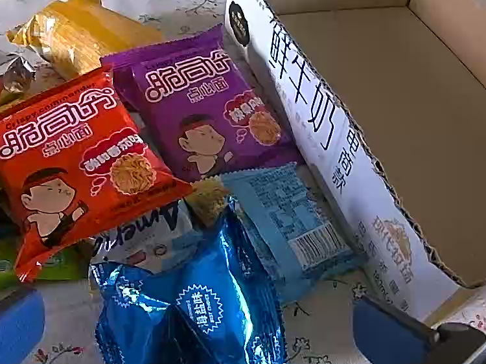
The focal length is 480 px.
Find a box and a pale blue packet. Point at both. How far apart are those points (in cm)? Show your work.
Box: at (459, 163), depth ≈ 30.0 cm
Pale blue packet: at (294, 233), depth ≈ 24.8 cm
Offset across the image ≈ 13.7 cm
Depth offset = 30.0 − 24.8 = 5.2 cm
Straight-line distance = √(offset across the image² + depth offset²) = √(13.7² + 5.2²) = 14.7 cm
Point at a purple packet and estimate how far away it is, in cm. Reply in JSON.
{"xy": [211, 125], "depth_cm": 28.2}
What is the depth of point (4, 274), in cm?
22.9
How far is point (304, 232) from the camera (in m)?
0.248
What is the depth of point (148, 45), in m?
0.310
